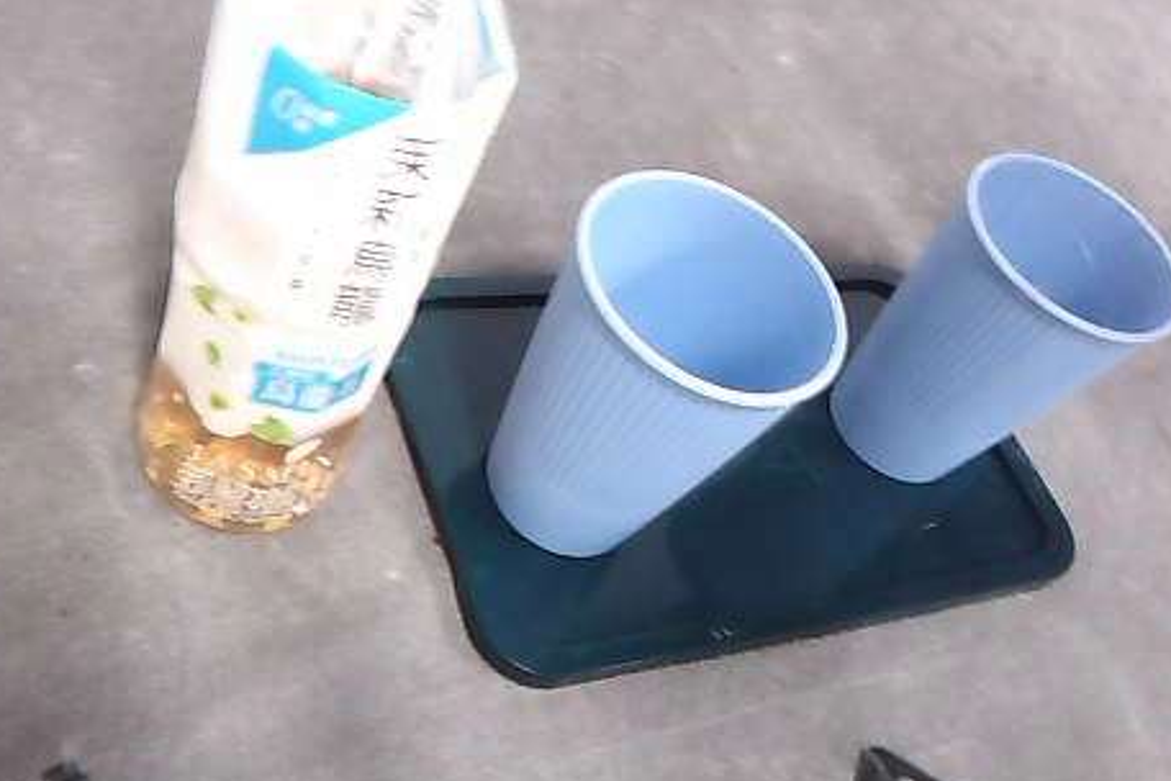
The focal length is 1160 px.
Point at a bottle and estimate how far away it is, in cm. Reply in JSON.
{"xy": [358, 83], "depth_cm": 23.8}
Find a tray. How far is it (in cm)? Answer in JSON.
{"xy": [797, 545], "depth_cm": 42.6}
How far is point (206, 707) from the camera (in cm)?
33.0
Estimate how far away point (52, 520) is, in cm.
34.4
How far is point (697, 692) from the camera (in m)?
0.384
